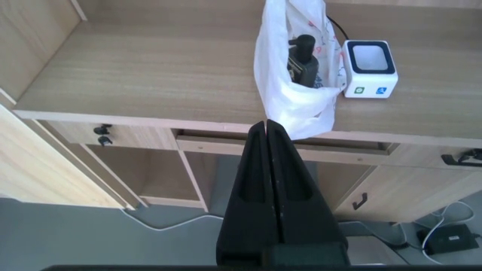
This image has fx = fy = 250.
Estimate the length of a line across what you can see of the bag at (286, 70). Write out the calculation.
Actual span ≈ 18.2 cm
Endpoints: (254, 70), (344, 70)
Apparent span = 344 − 254 = 90 px
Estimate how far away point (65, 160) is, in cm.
69.9
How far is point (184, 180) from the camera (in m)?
1.07
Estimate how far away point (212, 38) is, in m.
0.64
